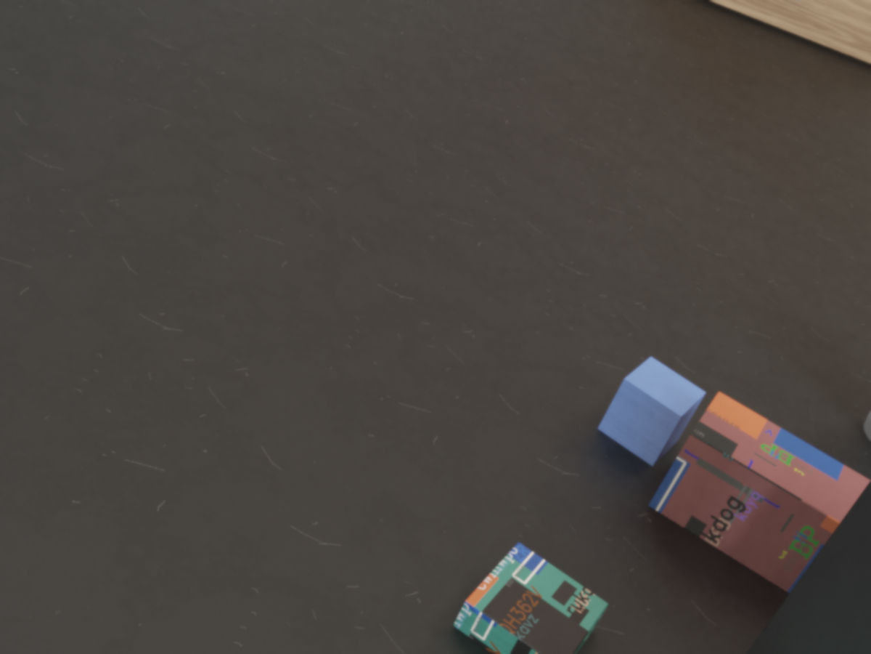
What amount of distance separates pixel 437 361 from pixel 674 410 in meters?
0.186

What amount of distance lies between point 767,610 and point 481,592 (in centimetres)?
23.5

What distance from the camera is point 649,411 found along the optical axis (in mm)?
910

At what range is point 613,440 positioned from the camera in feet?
3.063

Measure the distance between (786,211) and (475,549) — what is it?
0.827m

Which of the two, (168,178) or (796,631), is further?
(168,178)

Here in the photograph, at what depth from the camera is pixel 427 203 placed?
115.2 centimetres

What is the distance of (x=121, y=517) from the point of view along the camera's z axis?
70.1 cm

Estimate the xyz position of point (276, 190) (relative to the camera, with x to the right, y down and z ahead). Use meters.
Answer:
(-0.142, -0.123, 1.075)

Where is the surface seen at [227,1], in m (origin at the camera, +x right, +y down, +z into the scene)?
(-0.242, -0.379, 1.395)

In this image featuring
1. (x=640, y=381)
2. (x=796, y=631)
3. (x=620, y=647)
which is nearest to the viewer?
(x=796, y=631)

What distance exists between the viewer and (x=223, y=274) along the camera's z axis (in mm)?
939

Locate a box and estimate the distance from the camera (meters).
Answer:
(530,608), 0.719 meters

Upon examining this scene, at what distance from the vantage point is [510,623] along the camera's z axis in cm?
70.3

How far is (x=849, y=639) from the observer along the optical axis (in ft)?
1.989

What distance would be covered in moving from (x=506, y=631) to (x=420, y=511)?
0.392 feet

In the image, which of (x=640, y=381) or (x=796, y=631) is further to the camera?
(x=640, y=381)

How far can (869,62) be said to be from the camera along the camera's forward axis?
7.034ft
